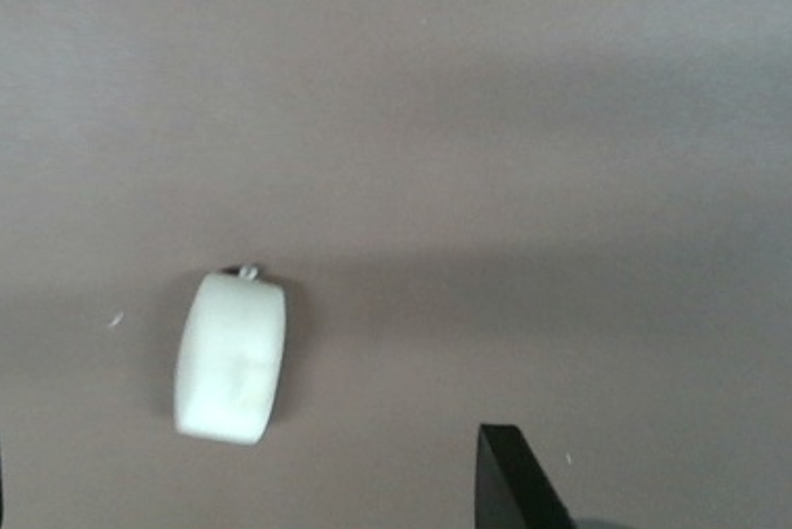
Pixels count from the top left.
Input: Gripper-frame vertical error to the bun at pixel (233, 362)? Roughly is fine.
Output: down 1 inch
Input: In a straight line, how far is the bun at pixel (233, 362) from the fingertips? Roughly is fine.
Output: 5 inches
